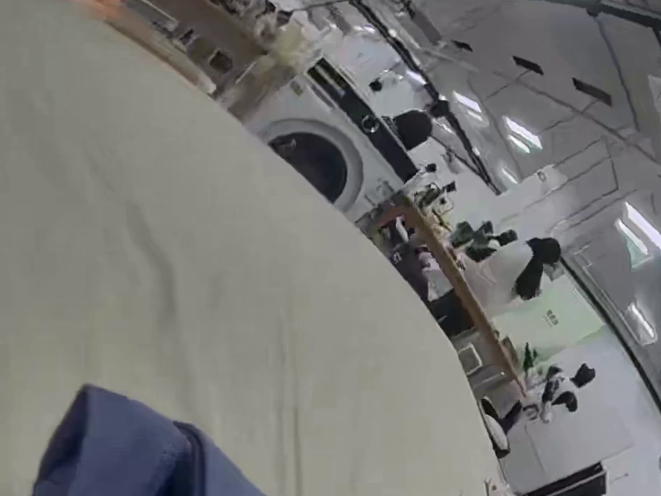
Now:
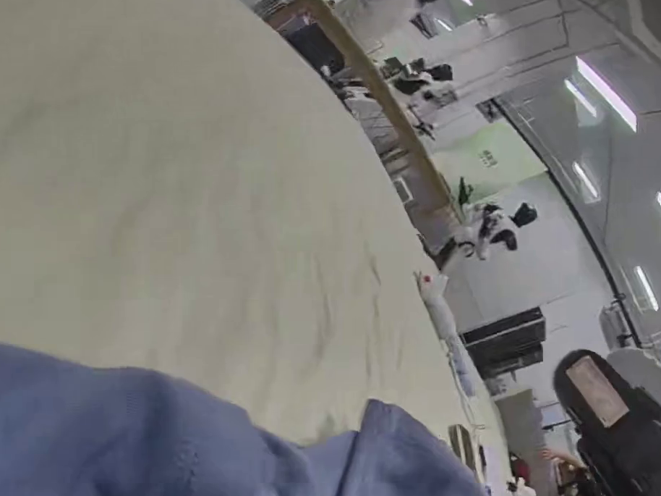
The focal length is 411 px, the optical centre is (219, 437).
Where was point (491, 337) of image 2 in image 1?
[555, 494]
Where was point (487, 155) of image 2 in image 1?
[550, 315]
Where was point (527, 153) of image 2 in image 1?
[586, 307]
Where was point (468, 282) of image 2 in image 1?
[533, 444]
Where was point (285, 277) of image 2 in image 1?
out of view
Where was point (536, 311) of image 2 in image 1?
[597, 466]
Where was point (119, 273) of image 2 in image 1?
out of view
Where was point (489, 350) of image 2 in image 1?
out of view
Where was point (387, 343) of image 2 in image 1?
out of view
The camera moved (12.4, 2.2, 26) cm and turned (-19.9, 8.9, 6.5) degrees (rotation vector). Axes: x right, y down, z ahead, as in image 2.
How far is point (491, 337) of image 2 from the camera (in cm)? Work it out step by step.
Match in image 1: (555, 494)
Lens distortion: too large to triangulate
Depth by eye ~ 506.3 cm
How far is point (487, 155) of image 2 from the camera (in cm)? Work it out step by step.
Match in image 1: (550, 315)
Lens distortion: too large to triangulate
Depth by eye ~ 351.2 cm
